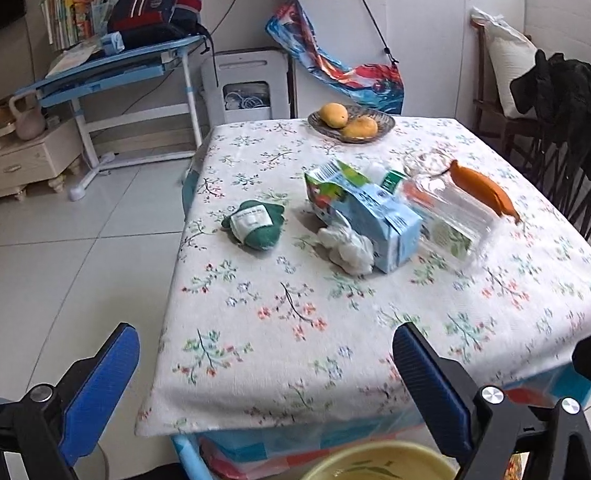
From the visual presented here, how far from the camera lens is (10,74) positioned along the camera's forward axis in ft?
3.598

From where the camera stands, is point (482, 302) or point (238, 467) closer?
point (482, 302)

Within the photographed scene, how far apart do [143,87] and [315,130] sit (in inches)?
48.23

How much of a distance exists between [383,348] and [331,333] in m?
0.040

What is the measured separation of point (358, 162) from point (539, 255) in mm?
275

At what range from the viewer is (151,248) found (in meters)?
0.955

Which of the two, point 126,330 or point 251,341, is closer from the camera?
point 126,330

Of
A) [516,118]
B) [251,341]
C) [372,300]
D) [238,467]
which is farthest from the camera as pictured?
[516,118]

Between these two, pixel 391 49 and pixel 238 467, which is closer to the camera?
pixel 238 467

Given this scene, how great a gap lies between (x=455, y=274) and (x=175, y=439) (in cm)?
27.6

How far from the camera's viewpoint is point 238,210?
322 mm

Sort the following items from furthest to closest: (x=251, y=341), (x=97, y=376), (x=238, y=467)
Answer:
(x=238, y=467) > (x=251, y=341) > (x=97, y=376)

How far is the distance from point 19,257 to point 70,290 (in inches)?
16.10

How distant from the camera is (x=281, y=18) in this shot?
3.316ft

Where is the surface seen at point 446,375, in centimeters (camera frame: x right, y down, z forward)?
(4.3, 3.8, 7.8)

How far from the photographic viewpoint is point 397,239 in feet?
0.826

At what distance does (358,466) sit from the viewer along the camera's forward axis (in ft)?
1.191

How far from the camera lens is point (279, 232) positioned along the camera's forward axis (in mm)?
301

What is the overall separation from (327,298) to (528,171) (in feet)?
4.520

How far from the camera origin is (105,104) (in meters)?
1.317

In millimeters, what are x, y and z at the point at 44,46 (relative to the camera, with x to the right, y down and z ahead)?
(-1287, -1029, 1077)

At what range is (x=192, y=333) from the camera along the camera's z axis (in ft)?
0.746

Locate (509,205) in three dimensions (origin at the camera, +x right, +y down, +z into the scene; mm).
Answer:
(187, -28, 236)
